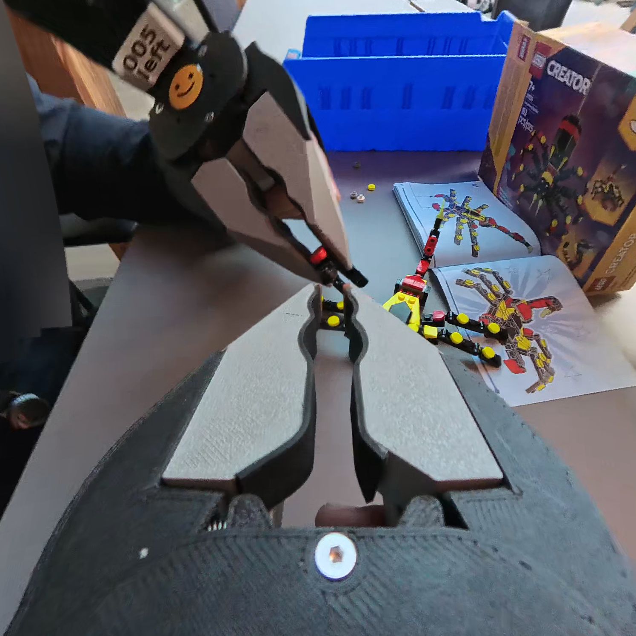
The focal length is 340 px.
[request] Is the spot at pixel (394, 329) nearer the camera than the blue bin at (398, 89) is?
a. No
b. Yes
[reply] b. Yes
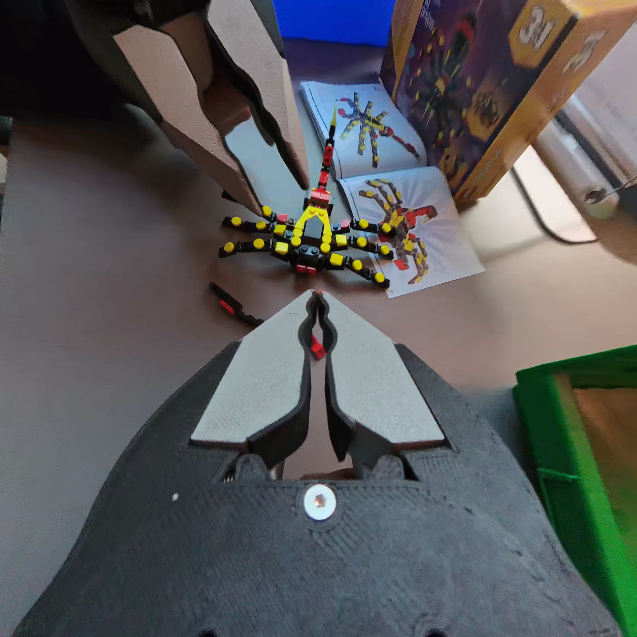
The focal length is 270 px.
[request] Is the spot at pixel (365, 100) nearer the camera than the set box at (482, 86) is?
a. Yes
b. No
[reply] b. No
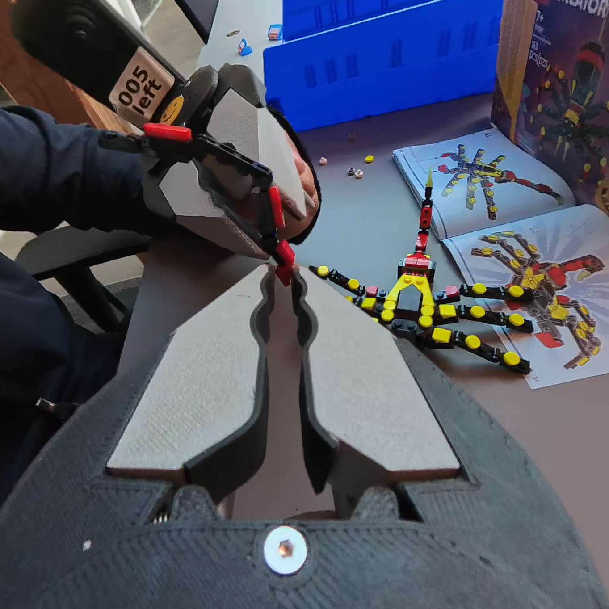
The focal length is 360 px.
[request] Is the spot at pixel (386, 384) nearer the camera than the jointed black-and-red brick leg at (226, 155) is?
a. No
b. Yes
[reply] b. Yes
